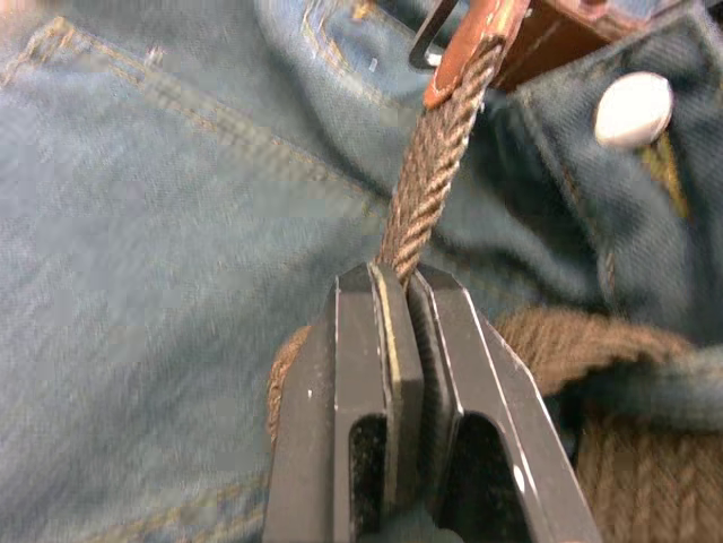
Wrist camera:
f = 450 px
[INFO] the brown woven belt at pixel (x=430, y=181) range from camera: 8 centimeters
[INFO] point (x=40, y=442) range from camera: 10 centimeters
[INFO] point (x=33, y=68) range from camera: 15 centimeters
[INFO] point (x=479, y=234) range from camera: 12 centimeters
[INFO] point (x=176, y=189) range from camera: 14 centimeters
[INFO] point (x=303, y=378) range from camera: 6 centimeters
